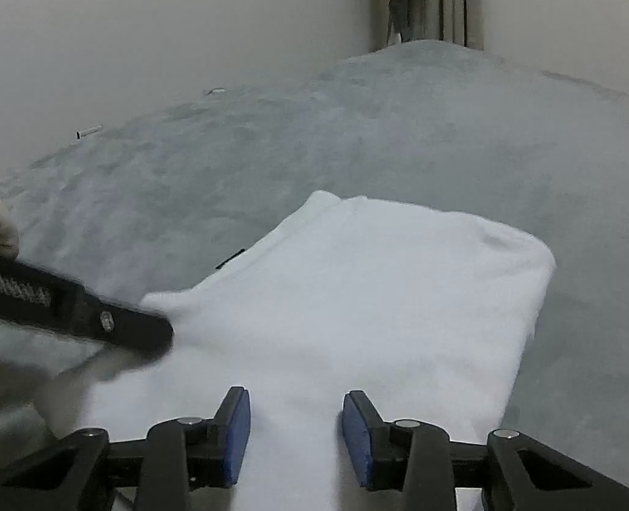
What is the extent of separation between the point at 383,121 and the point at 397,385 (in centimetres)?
50.1

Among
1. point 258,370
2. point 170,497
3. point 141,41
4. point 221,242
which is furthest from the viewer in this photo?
point 141,41

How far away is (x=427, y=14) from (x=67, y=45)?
1867 millimetres

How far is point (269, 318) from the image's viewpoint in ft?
0.573

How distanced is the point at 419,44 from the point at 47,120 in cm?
118.1

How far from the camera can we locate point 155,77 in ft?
4.515

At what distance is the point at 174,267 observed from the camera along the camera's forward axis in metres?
0.295

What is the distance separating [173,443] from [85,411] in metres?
0.086

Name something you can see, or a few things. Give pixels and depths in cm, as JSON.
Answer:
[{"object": "fuzzy grey blanket", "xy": [411, 129], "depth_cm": 55.7}]

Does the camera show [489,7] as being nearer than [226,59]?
No

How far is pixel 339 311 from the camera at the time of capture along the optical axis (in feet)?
0.581

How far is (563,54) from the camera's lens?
2.044m

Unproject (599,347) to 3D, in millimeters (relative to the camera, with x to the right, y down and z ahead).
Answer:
(163, 48, 218)

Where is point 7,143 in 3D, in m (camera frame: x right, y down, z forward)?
(-0.821, -0.323, 1.004)

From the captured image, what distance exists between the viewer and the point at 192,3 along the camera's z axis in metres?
1.393

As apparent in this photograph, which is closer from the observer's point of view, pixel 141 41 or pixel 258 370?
pixel 258 370

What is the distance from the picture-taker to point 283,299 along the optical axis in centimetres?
18.4

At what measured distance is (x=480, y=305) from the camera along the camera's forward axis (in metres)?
0.177
